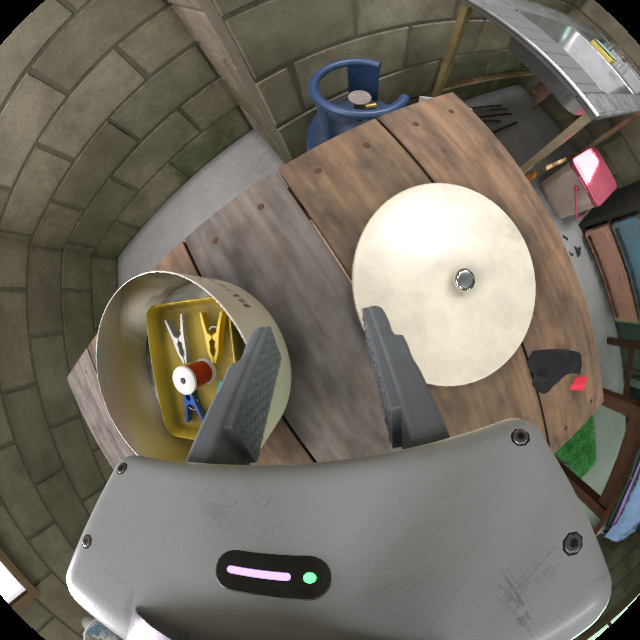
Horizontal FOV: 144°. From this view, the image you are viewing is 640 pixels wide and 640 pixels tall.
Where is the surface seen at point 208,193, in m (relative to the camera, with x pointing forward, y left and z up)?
(1.041, 0.538, 0.610)

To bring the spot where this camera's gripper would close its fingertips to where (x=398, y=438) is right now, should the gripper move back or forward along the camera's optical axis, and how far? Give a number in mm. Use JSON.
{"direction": "back", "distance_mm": 72}

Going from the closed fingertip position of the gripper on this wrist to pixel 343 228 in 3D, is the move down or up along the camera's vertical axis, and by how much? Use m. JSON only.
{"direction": "up", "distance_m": 0.092}

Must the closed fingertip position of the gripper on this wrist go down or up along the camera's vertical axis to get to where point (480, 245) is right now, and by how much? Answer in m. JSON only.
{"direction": "up", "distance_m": 0.075}

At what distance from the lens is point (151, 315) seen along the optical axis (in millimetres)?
239

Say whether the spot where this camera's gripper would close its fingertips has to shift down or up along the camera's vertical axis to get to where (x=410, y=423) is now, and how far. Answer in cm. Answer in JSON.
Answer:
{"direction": "down", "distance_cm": 2.4}

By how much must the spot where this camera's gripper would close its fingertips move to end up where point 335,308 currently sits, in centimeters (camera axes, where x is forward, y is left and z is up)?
(9.5, -1.5, 1.4)

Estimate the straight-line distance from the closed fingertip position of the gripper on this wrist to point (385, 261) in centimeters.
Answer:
10.6

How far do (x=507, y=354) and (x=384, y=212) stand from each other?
0.609 ft

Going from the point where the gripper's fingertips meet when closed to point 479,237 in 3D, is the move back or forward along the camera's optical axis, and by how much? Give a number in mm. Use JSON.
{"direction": "forward", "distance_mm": 56}

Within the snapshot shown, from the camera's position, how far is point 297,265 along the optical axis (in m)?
0.24

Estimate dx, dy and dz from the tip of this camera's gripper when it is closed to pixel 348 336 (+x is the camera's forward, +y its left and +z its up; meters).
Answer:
(0.095, -0.027, -0.012)

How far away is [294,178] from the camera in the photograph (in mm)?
238

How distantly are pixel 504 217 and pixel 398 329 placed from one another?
16.6 centimetres

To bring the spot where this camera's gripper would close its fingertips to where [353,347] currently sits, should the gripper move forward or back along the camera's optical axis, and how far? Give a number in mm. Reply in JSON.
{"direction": "forward", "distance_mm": 95}

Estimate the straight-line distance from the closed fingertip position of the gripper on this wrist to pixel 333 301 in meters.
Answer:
0.10

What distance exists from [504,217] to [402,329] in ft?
0.54

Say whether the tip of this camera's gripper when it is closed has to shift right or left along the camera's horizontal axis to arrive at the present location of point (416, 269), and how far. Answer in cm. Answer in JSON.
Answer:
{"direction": "right", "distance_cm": 8.6}

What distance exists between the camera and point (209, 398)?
0.845 feet

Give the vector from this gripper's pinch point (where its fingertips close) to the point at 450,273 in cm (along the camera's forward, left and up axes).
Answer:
(6.2, -11.9, 4.6)
